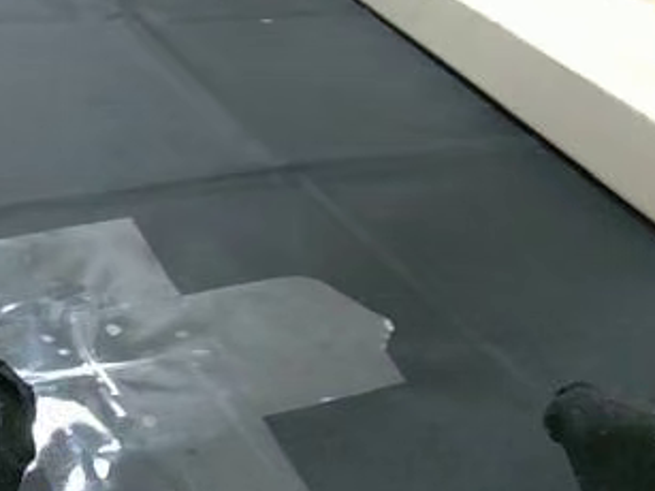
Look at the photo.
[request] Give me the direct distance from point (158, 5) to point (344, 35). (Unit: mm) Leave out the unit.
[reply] 112
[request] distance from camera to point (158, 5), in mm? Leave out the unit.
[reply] 522
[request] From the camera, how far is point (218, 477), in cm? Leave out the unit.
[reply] 20.4
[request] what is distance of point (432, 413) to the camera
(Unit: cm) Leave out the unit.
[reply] 23.7
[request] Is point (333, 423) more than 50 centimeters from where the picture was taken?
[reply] Nope.
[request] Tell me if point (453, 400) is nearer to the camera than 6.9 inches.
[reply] Nope.
